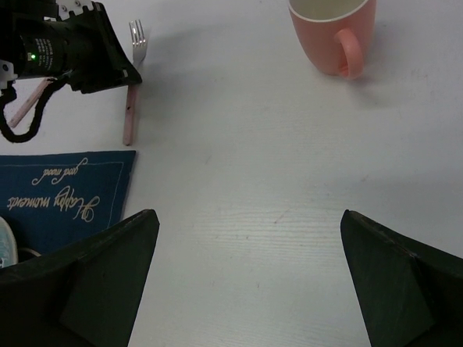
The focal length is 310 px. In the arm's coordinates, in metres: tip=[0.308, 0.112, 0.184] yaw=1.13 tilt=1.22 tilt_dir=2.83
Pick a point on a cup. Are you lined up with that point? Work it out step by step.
Cup: at (336, 23)
Spot straight below the gripper: (310, 250)
Error right in the image ≈ 0.052 m
Error up in the image ≈ 0.186 m
Image right, in the arm's axes = (cos(yaw), sin(yaw)) = (cos(1.13), sin(1.13)) = (0.427, 0.904)
Image up, in the arm's axes = (-sin(yaw), cos(yaw)) = (-0.904, 0.427)
Move = error right * image right + error up * image up = 0.052 * (0.427, 0.904) + 0.186 * (-0.904, 0.427) = (-0.146, 0.126) m
New position = tip + move = (0.308, 0.112) + (-0.146, 0.126) = (0.162, 0.238) m
Length of the move = sqrt((-0.146)^2 + 0.126^2) = 0.193 m
Lined up (within 0.02 m)? 0.193 >= 0.02, so no
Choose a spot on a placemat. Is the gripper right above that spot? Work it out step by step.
Placemat: at (59, 199)
Spot straight below the gripper: (310, 250)
Error right in the image ≈ -0.361 m
Error up in the image ≈ 0.082 m
Image right, in the arm's axes = (cos(yaw), sin(yaw)) = (cos(1.13), sin(1.13)) = (0.427, 0.904)
Image up, in the arm's axes = (-sin(yaw), cos(yaw)) = (-0.904, 0.427)
Move = error right * image right + error up * image up = -0.361 * (0.427, 0.904) + 0.082 * (-0.904, 0.427) = (-0.228, -0.291) m
New position = tip + move = (0.308, 0.112) + (-0.228, -0.291) = (0.080, -0.179) m
Length of the move = sqrt((-0.228)^2 + (-0.291)^2) = 0.370 m
Lined up (within 0.02 m)? 0.370 >= 0.02, so no
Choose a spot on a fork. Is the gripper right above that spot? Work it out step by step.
Fork: at (139, 43)
Spot straight below the gripper: (310, 250)
Error right in the image ≈ -0.248 m
Error up in the image ≈ 0.327 m
Image right, in the arm's axes = (cos(yaw), sin(yaw)) = (cos(1.13), sin(1.13)) = (0.427, 0.904)
Image up, in the arm's axes = (-sin(yaw), cos(yaw)) = (-0.904, 0.427)
Move = error right * image right + error up * image up = -0.248 * (0.427, 0.904) + 0.327 * (-0.904, 0.427) = (-0.402, -0.085) m
New position = tip + move = (0.308, 0.112) + (-0.402, -0.085) = (-0.094, 0.027) m
Length of the move = sqrt((-0.402)^2 + (-0.085)^2) = 0.411 m
Lined up (within 0.02 m)? 0.411 >= 0.02, so no
